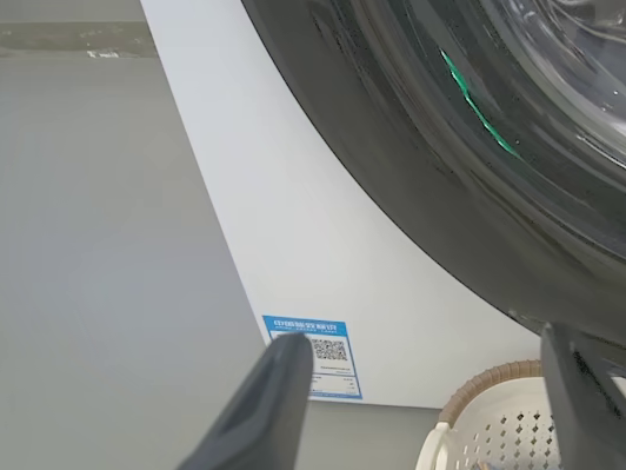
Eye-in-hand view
[INFO] pixel column 87, row 391 camera distance: 0.600 meters
[INFO] distance from camera to pixel column 331, row 237: 0.376 meters
[INFO] closer one (pixel column 295, row 145, pixel column 623, row 19): Pixel column 623, row 19
[INFO] larger camera distance pixel column 503, row 370 or pixel column 126, row 311: Pixel column 126, row 311
[INFO] pixel column 119, row 372 depth estimate: 0.608 meters
[INFO] true distance pixel column 126, row 311 to pixel column 119, row 372: 0.077 meters
